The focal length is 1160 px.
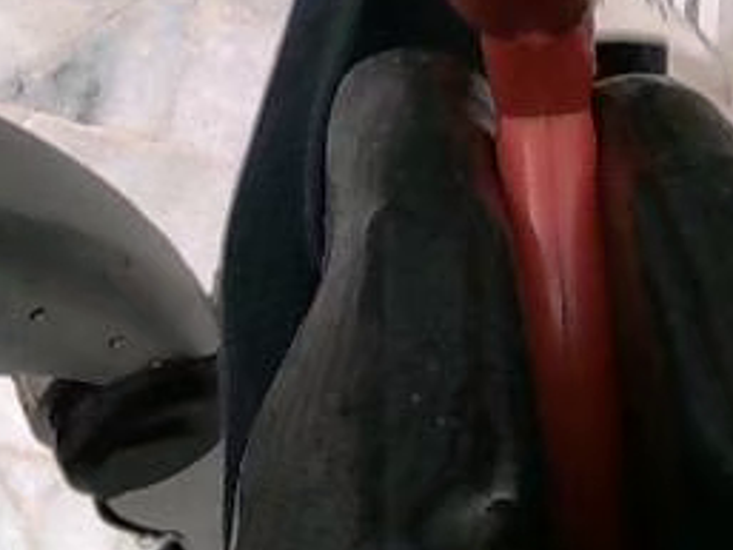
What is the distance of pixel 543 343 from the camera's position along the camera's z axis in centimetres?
7.3

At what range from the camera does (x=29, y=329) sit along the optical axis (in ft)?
1.209

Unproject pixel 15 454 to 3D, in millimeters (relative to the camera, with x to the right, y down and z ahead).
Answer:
(-269, 137, 915)

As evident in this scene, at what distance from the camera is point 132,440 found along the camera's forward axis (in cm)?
43.7

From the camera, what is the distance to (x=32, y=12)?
3.605 feet

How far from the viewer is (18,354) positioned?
376mm

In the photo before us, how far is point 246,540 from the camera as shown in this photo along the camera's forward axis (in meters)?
0.073

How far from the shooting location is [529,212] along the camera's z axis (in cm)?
7.7

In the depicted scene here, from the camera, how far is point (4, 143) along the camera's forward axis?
35.5 centimetres

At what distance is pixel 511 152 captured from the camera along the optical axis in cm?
7.9
